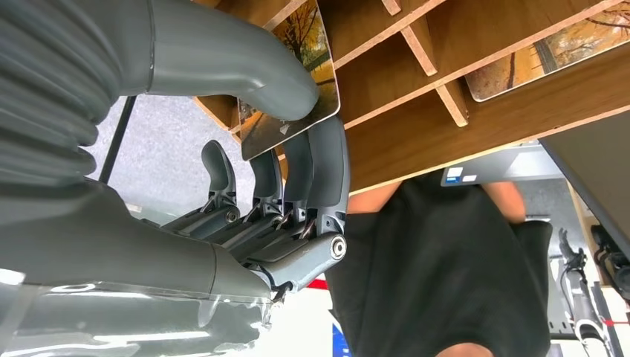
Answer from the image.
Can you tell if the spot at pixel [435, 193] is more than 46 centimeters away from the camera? yes
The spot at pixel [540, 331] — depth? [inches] approx. 22.0 inches
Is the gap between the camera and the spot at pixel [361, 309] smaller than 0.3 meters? no
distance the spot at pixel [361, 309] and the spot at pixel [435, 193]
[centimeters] approx. 27.5 centimeters
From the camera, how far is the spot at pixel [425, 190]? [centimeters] approx. 65.0 centimeters
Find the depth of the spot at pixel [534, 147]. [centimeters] approx. 35.1 centimeters
